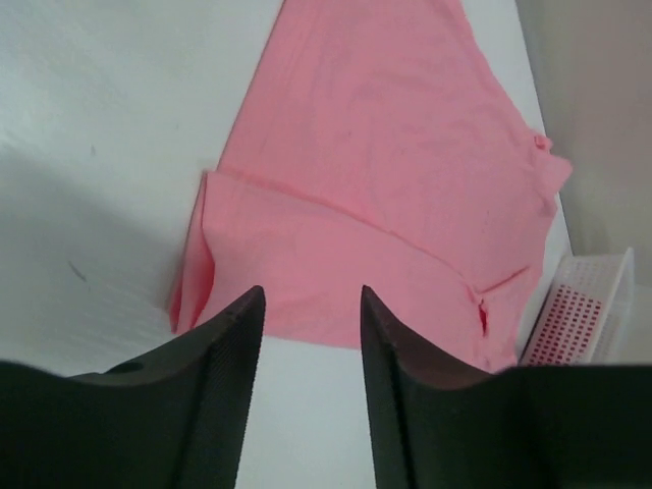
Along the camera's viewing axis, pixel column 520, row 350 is 0.717 m out.
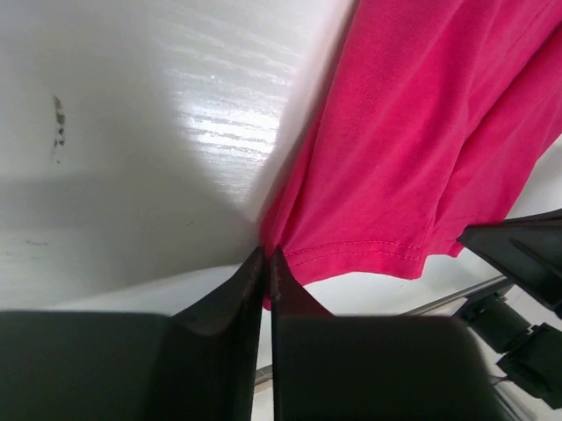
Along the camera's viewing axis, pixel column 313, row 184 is 0.132 m out.
